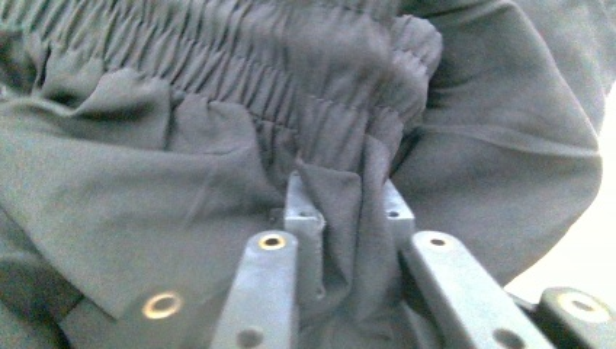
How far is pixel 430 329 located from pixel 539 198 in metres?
0.093

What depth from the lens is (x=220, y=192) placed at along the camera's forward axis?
0.357 ft

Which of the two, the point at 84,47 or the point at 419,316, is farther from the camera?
the point at 84,47

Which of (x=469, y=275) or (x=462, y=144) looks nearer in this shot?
(x=469, y=275)

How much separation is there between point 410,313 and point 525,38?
12.5cm

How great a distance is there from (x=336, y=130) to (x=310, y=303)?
0.048 metres

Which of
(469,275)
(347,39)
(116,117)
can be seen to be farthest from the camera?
(116,117)

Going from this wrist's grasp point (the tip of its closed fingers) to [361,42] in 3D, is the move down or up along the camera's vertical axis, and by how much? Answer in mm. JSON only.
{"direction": "up", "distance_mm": 43}

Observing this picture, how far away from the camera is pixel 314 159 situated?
0.093 m

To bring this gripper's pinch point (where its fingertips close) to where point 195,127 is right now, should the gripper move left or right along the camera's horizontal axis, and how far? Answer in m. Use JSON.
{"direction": "left", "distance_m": 0.055}

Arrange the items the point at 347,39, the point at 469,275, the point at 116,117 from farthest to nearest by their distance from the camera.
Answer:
the point at 116,117, the point at 347,39, the point at 469,275

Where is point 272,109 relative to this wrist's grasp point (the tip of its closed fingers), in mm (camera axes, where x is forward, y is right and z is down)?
(18, -23, -33)

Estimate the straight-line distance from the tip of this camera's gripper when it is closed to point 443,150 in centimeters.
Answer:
5.9

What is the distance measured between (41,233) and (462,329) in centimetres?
11.4

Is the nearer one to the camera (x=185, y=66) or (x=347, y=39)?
(x=347, y=39)

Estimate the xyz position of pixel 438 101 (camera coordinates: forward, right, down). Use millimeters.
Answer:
(153, 63, -35)

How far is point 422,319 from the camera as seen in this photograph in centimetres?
6.9

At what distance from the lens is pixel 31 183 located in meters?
0.099

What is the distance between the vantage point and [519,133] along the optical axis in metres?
0.130

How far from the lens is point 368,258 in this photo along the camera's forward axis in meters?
0.081

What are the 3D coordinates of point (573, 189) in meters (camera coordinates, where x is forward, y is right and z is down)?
(0.121, 0.103, 0.006)

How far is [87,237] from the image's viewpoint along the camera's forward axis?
0.095 m

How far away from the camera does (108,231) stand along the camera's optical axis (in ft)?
0.315

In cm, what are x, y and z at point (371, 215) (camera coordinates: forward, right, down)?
(8.3, 1.7, 1.1)

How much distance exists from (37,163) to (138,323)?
0.286 feet

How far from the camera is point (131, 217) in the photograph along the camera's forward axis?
99 millimetres

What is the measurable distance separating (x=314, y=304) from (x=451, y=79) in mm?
124
